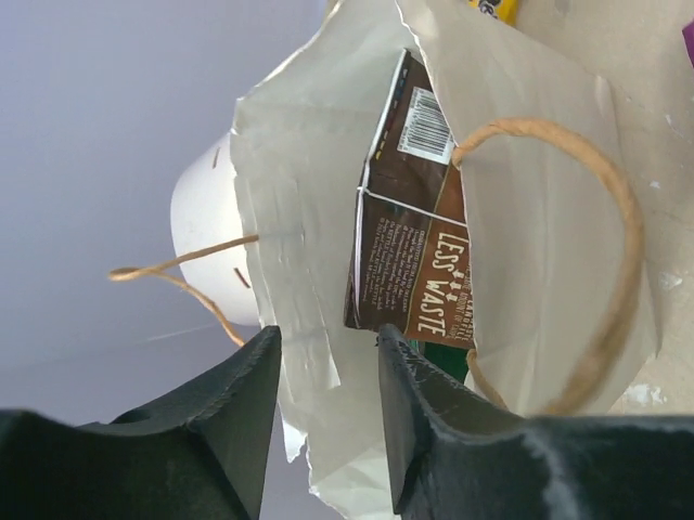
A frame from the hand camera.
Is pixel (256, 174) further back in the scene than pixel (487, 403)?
yes
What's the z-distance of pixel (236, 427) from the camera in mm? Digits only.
84
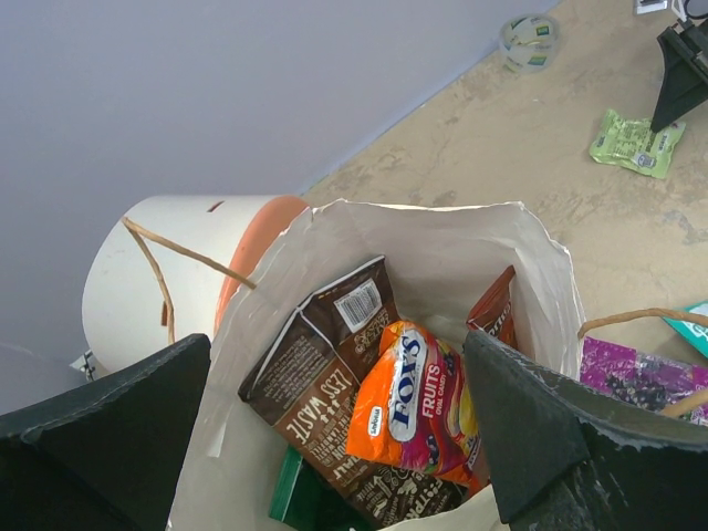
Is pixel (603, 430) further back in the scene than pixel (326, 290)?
no
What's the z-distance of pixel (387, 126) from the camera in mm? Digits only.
754
